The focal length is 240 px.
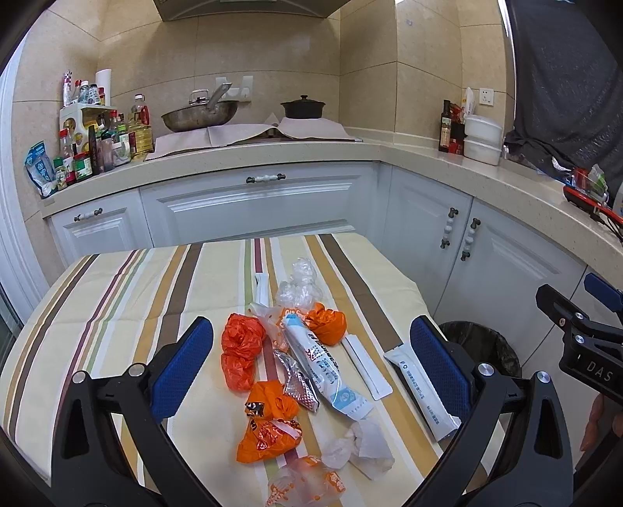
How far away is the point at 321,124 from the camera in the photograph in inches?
32.53

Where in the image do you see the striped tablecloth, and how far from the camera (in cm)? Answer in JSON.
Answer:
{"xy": [116, 295], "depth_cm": 31.9}

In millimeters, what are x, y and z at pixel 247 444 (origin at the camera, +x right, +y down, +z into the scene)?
(-54, 159, 147)

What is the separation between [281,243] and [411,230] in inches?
17.89

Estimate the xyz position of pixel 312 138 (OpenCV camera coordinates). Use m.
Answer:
(0.000, -0.360, 0.705)

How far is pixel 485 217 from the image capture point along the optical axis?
466 millimetres

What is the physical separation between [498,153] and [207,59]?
54.30 inches

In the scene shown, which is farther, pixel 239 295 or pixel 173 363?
pixel 239 295

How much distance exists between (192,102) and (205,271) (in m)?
0.717

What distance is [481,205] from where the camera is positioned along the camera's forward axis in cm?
46.7

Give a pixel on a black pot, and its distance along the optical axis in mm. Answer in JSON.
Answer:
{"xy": [303, 107], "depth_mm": 842}

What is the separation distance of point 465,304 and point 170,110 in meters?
1.416

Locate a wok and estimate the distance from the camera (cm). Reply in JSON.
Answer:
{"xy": [199, 117], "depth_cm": 66.3}

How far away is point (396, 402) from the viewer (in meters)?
0.203

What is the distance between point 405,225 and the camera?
0.757 meters

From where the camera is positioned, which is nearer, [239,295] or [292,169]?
[239,295]

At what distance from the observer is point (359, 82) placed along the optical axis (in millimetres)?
940

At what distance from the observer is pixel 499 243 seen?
43.8cm

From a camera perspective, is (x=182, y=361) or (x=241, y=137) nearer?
(x=182, y=361)

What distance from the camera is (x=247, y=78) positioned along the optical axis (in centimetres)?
85.9

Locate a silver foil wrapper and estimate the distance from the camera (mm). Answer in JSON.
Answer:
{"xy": [298, 384], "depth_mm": 209}
